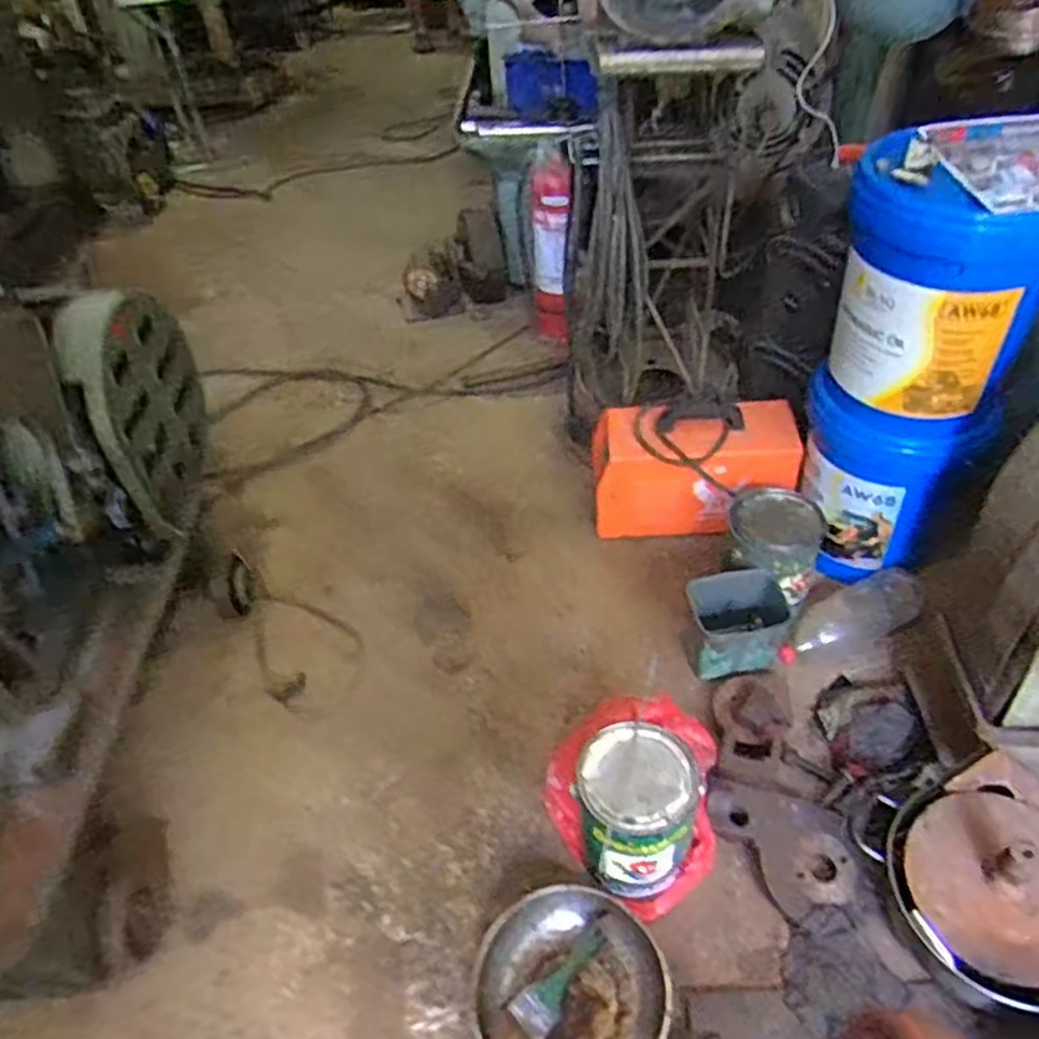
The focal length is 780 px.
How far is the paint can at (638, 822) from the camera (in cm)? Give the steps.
Endpoints: (638, 720), (638, 901)
Real size ≈ 25.0 cm
Apparent size = 901 − 720 = 181 px
Distance from the camera = focal length × real size / apparent size = 780 × 25.0 / 181 = 107.7 cm
